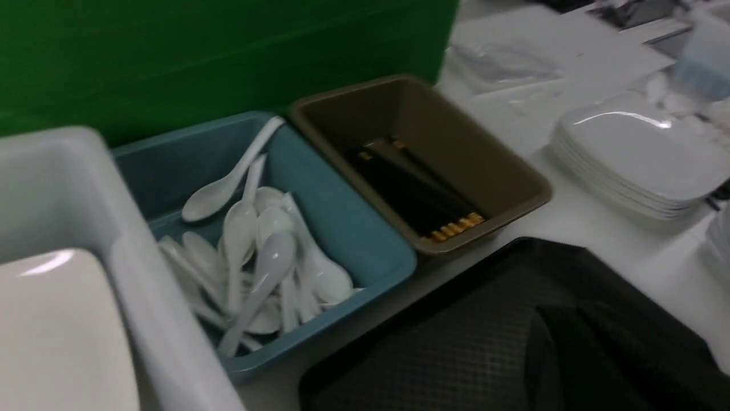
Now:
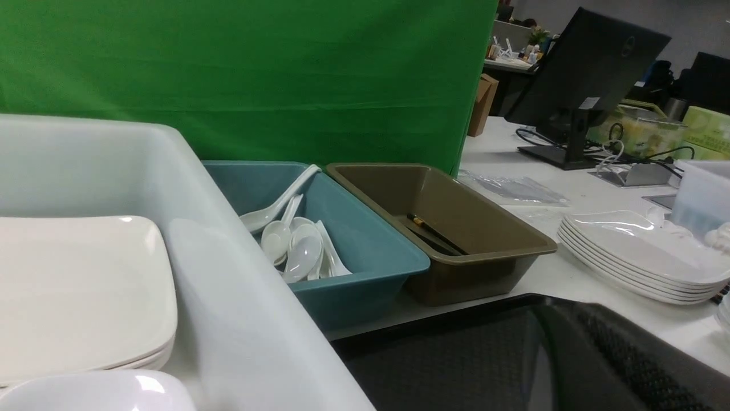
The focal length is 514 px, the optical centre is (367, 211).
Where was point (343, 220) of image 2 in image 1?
[316, 188]
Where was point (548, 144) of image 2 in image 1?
out of view
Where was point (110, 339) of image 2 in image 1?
out of view
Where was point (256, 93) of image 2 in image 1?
[187, 48]
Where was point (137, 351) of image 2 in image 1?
out of view
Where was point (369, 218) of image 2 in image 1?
[344, 195]
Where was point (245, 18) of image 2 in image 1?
out of view
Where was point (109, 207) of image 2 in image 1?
[43, 232]
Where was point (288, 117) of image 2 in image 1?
[234, 64]
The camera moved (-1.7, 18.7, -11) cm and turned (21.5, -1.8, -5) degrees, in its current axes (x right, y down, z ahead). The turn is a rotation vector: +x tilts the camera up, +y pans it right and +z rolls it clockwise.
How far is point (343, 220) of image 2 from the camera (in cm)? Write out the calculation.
In image 1: (316, 188)
Lens distortion: small
Without the rotation = (316, 188) rotated by (-21.5, 1.8, 5) degrees = (324, 383)
Parallax in y = 383 − 220 = 163 px
Pixels from centre = 383 − 211 = 172 px
Depth = (focal length × move down − pixels from centre × move ahead) / parallax = (514 × 18.7 − 172 × (-11)) / 163 = (9611.8 − (-1892)) / 163 = 11503.8 / 163 = 70.6 cm
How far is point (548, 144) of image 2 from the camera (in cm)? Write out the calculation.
In image 1: out of view, so can't triangulate
Depth ≈ 182.7 cm
